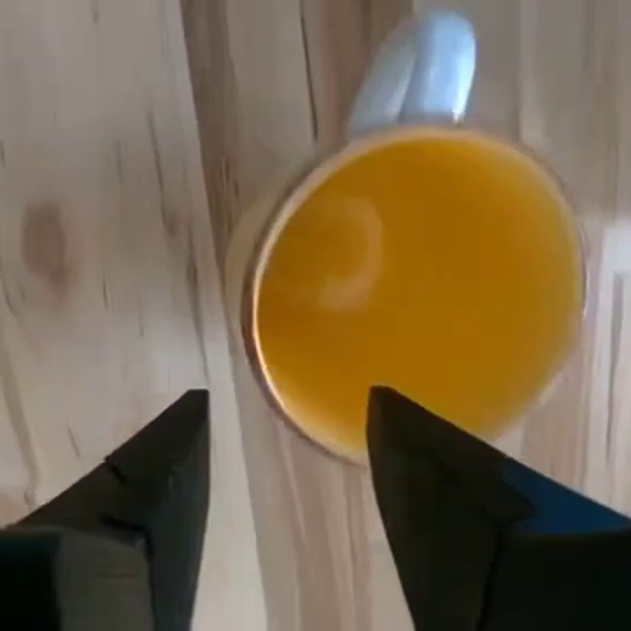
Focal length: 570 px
The gripper must shift which way to line up with the mug, left or right? Answer: Right
The gripper must shift which way to line up with the handle, left or right? Answer: Right
How far is it, along the gripper's heading, from the fingertips to the handle (centimetres)? A rough figure will do. Answer: 6 centimeters
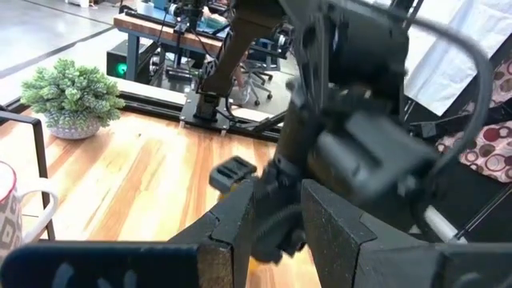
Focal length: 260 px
The gripper must shift which way to line up with the white handle located at x=40, y=184, left or right? Answer: Left
The gripper must shift which way to line up with the mug, left or right? Answer: Left
How far is it, along the gripper's heading, from the fingertips to the white handle located at x=40, y=184 (centimetres)? A rough figure will do. Answer: 11 centimeters
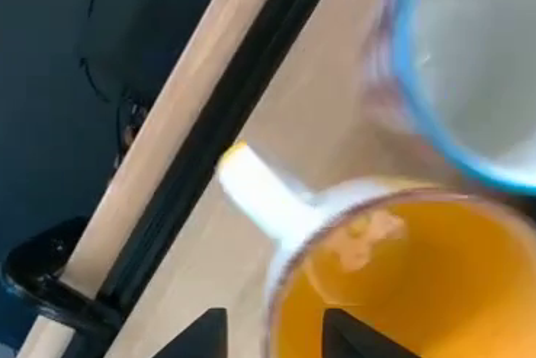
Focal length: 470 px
The gripper must shift which way to line up with the mug located at x=523, y=41, left or right? Answer: Right
How far is it, along the gripper's heading, from the fingertips to the mug located at x=523, y=41 (centimetres)? A rough figure will do. Answer: 12 centimeters
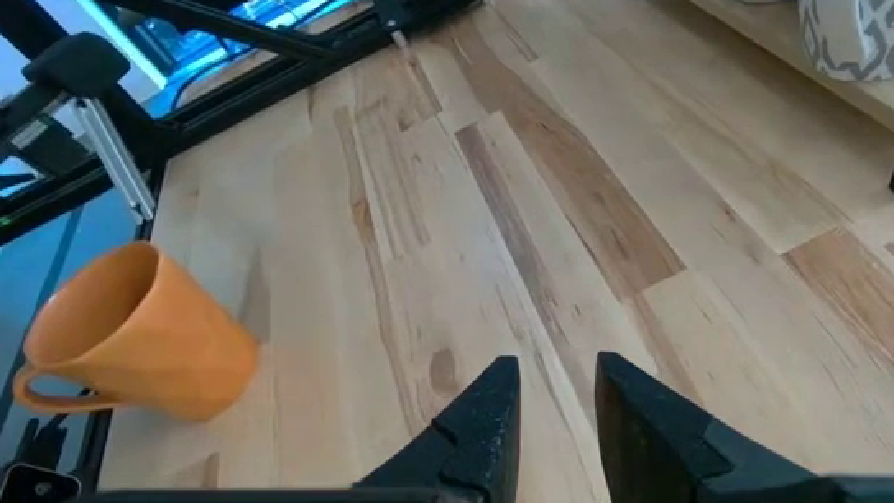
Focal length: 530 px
The gripper must shift which way to line up with the orange mug, left or right? Answer: Left
How far is it, along the gripper's heading, from the fingertips to the orange mug (centimetres)? A rough figure will do. Answer: 16 centimeters
